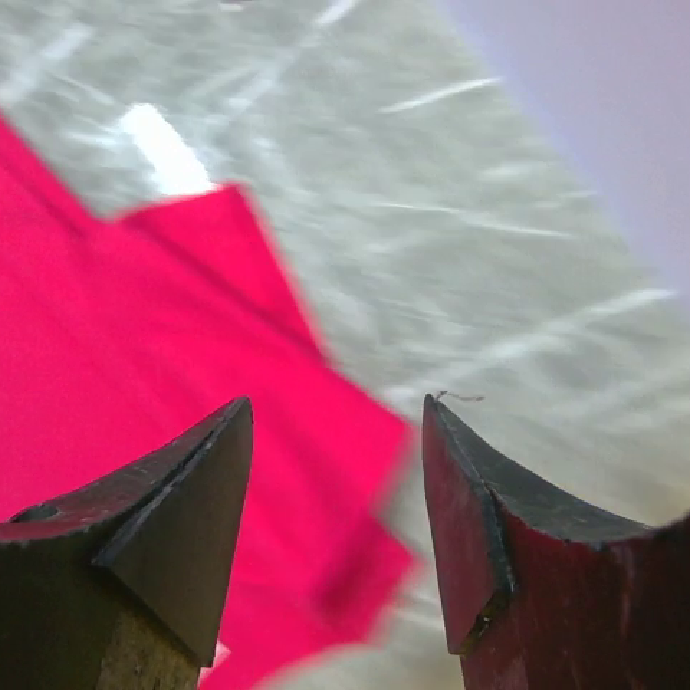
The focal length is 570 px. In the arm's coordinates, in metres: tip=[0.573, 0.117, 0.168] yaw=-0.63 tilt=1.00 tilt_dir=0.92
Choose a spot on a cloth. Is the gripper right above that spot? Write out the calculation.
Cloth: at (61, 338)
Where the gripper would land: (339, 411)
Error right in the picture ≈ -0.147 m
Error up in the picture ≈ 0.037 m
Picture right, in the arm's axes = (cos(yaw), sin(yaw)) = (cos(-0.63), sin(-0.63)) = (0.808, -0.589)
Picture up, in the arm's axes = (-sin(yaw), cos(yaw)) = (0.589, 0.808)
Move = error right × picture right + error up × picture up = -0.147 × (0.808, -0.589) + 0.037 × (0.589, 0.808) = (-0.097, 0.116) m
Target = tip + move = (0.573, 0.117) + (-0.097, 0.116) = (0.476, 0.233) m
Distance to move = √((-0.097)² + 0.116²) = 0.151 m
Lined up (within 0.02 m)? 0.151 ≥ 0.02, so no
